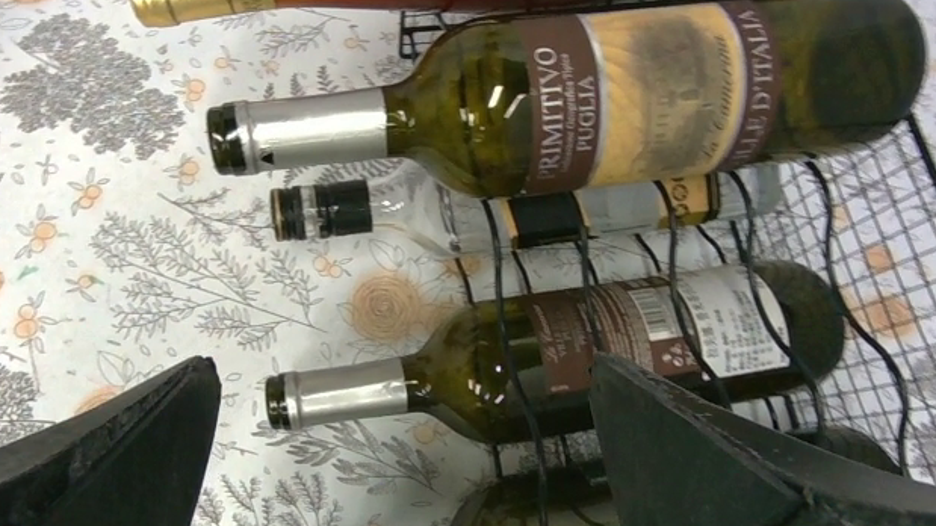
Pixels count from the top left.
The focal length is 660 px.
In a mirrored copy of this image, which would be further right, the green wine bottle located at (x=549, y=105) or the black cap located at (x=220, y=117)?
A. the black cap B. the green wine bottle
A. the black cap
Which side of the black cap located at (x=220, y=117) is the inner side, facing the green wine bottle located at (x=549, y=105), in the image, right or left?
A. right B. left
A. right
